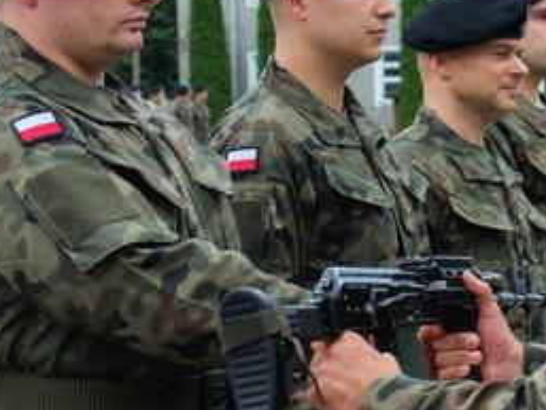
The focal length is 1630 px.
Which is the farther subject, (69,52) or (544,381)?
(69,52)

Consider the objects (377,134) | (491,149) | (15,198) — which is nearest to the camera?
(15,198)

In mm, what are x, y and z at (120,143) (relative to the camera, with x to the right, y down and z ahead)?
(-291, -118, 3126)

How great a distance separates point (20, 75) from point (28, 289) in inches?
19.9

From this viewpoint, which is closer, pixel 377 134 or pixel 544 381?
pixel 544 381

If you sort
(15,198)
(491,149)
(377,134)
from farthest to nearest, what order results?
(491,149), (377,134), (15,198)

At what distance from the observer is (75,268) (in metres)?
2.83

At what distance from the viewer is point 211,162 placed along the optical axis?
136 inches

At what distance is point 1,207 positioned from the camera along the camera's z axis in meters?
2.91

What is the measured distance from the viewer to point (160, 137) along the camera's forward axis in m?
3.29

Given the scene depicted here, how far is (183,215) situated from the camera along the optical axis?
10.3ft

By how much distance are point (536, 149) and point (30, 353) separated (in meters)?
3.30

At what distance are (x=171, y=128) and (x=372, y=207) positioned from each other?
0.91 metres

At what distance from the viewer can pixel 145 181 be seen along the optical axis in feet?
10.00

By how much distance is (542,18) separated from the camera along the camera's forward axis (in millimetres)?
6074

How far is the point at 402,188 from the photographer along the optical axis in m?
4.39

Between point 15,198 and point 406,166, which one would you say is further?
point 406,166

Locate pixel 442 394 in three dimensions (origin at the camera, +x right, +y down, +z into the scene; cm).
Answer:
(27, 30, 259)

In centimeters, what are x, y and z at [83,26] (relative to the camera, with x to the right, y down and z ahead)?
(-37, -35, 318)

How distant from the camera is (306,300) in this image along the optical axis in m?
2.85

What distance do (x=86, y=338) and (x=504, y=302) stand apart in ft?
2.56

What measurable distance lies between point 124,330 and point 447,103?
2776 mm

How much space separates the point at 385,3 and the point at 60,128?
165 cm
